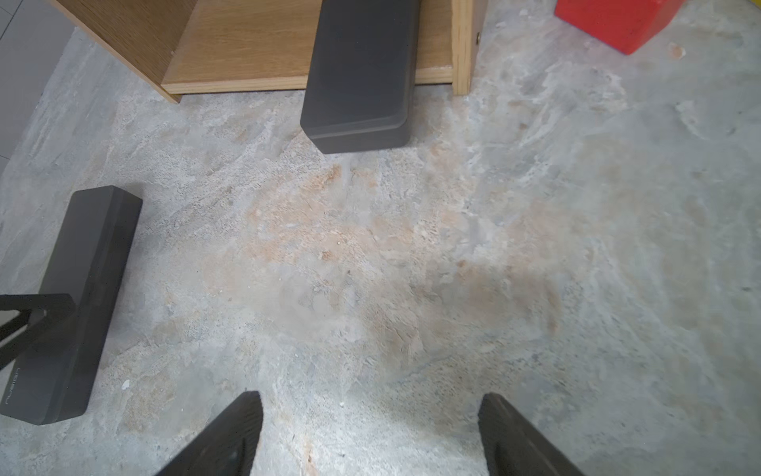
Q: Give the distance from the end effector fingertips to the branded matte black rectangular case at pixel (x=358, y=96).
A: 6.4 inches, roughly.
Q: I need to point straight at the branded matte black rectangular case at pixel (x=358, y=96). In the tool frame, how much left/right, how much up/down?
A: You'd move 0.6 inches to the left and 3.6 inches up.
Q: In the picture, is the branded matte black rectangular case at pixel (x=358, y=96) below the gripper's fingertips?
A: No.
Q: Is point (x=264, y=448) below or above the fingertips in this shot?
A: Point (x=264, y=448) appears below the fingertips in the shot.
